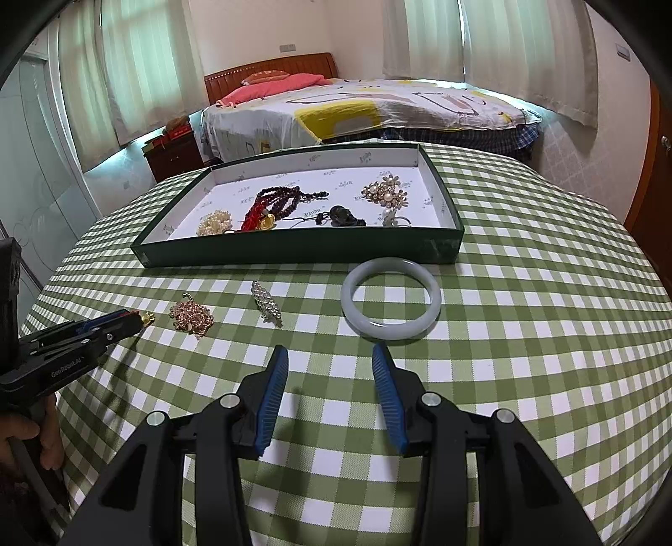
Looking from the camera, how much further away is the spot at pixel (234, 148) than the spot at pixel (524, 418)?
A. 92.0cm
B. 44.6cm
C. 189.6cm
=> A
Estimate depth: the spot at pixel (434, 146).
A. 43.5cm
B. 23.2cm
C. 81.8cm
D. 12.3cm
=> A
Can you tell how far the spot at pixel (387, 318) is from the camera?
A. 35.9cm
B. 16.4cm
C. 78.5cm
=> B
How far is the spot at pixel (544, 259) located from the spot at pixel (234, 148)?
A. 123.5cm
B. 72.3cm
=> A
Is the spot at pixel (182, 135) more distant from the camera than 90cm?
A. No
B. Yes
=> B
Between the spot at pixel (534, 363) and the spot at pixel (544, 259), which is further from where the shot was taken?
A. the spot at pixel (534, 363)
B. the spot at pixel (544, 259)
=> B
